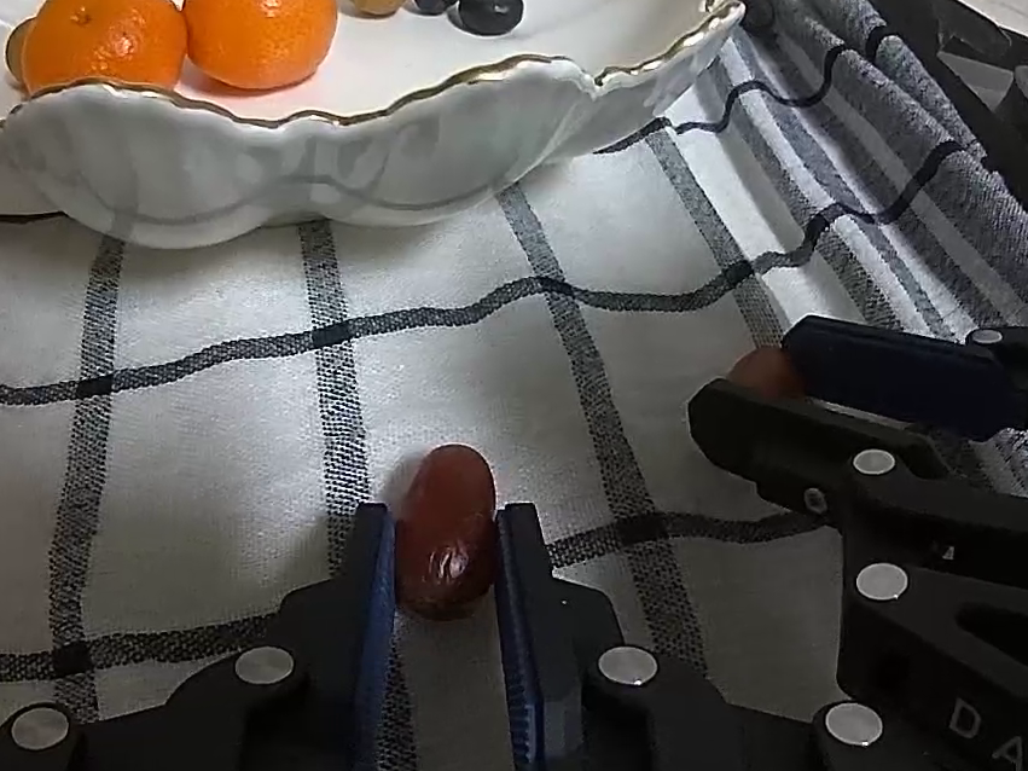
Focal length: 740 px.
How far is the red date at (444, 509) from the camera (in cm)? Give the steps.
True size ≈ 3.1 cm
Endpoints: (442, 445), (448, 619)
Apparent size = √((448 − 442)² + (619 − 445)²) = 174 px
Depth = focal length × true size ÷ apparent size = 740 × 3.1 ÷ 174 = 13.2 cm
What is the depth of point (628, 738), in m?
0.070
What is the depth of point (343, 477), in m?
0.138
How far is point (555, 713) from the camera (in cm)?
7.3
